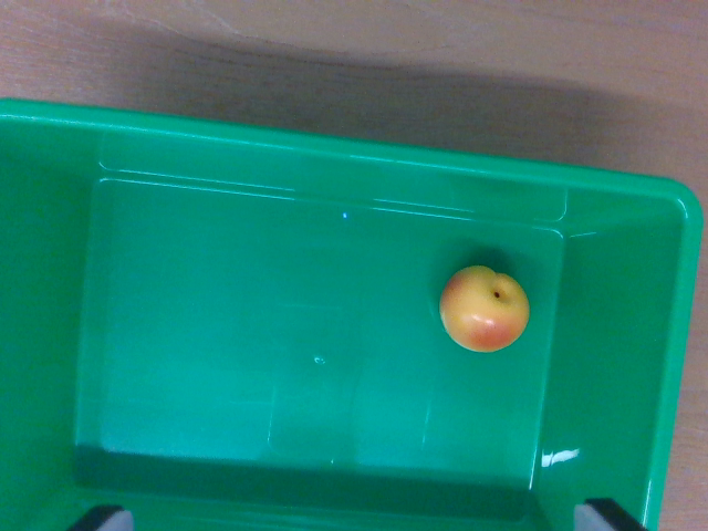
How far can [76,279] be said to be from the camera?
1.560 feet

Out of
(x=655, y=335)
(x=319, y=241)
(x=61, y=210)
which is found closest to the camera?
(x=655, y=335)

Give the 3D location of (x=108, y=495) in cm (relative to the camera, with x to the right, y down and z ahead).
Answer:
(-18.2, 16.1, 49.6)

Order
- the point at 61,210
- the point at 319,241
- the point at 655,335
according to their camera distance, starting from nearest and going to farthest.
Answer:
the point at 655,335 < the point at 61,210 < the point at 319,241

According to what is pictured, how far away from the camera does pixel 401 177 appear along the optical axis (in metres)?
0.403

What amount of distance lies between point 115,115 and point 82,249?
0.157 metres

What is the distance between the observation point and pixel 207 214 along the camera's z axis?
488 mm

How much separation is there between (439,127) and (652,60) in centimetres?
16.5

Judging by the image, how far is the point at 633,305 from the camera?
42.5cm

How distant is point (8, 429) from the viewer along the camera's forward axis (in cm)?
40.6

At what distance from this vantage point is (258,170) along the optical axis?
43.4cm

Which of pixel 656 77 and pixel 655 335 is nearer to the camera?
pixel 655 335

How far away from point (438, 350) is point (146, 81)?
0.941 feet

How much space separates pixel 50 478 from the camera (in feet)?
1.526

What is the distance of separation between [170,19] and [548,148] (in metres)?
0.287

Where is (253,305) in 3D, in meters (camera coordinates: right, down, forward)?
(-0.077, 0.024, 0.496)

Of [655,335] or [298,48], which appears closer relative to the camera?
[655,335]

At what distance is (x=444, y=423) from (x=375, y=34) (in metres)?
0.291

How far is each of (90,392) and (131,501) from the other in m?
0.085

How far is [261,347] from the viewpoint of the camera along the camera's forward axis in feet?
1.638

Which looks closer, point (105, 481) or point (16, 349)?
point (16, 349)

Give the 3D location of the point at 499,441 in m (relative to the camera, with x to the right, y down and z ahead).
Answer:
(0.107, 0.129, 0.518)

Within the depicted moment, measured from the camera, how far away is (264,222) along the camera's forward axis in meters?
0.492
